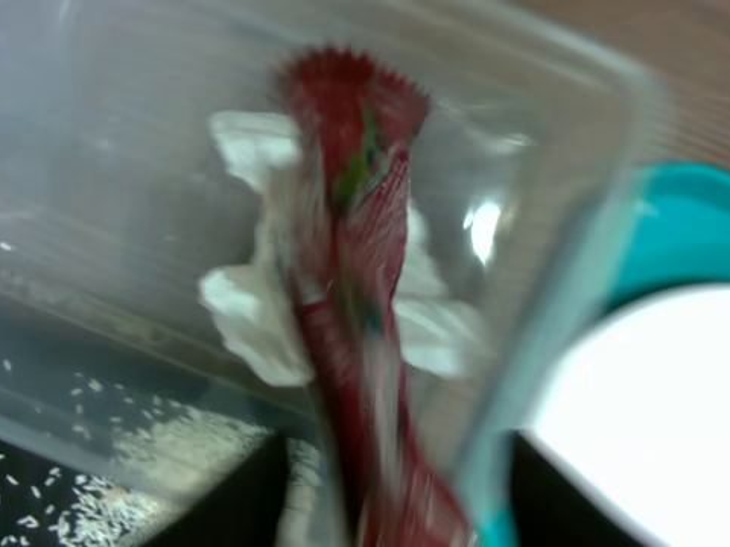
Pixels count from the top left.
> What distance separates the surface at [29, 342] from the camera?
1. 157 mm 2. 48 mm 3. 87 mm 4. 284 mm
4
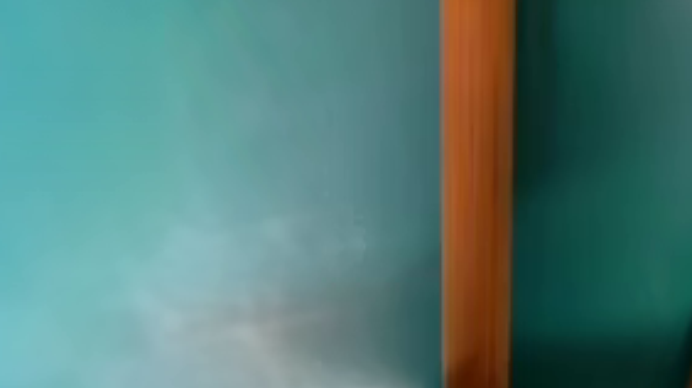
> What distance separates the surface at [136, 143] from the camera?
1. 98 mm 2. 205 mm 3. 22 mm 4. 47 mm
1
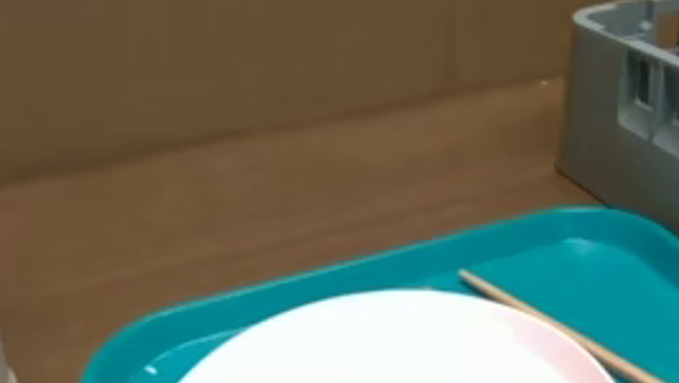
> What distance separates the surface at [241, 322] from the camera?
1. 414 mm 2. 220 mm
1
